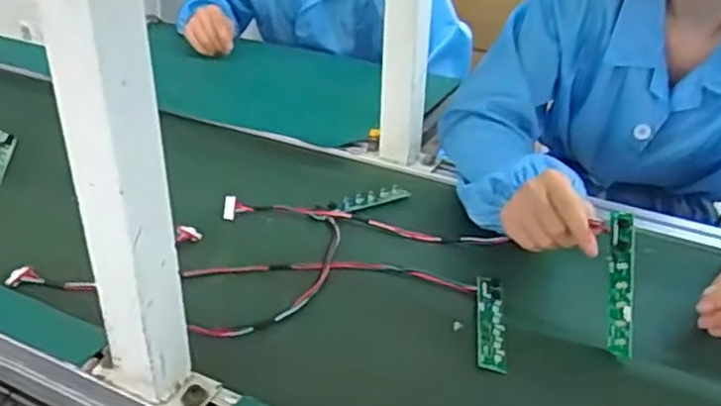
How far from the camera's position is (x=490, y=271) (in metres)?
0.66

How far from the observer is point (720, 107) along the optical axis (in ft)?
2.70

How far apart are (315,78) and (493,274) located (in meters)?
0.62

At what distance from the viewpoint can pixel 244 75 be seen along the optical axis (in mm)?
1122

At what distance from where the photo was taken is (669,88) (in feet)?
2.75

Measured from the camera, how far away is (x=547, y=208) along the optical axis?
1.981ft

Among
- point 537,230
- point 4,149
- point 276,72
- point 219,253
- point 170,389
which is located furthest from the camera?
point 276,72

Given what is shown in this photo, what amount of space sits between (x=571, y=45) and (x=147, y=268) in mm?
618

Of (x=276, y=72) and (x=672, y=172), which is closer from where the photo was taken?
(x=672, y=172)

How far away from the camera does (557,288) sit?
2.037 ft

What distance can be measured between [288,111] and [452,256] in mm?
452

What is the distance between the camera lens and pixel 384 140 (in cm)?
82.3

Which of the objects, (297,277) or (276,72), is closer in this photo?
(297,277)

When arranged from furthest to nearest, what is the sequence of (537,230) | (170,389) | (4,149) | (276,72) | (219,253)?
1. (276,72)
2. (4,149)
3. (219,253)
4. (537,230)
5. (170,389)

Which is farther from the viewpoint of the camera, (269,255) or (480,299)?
(269,255)

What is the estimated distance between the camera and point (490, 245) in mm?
677

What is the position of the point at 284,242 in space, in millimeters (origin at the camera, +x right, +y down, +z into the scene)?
(-76, 39, 697)

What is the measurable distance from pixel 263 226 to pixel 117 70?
34.3cm

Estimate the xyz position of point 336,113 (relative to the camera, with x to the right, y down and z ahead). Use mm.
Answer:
(-37, -136, 1056)

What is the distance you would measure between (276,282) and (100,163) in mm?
258

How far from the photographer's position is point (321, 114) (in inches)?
41.11

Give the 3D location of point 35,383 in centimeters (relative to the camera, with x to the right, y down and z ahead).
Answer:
(-27.1, 15.1, 58.1)

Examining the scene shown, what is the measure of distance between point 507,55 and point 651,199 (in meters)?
0.33
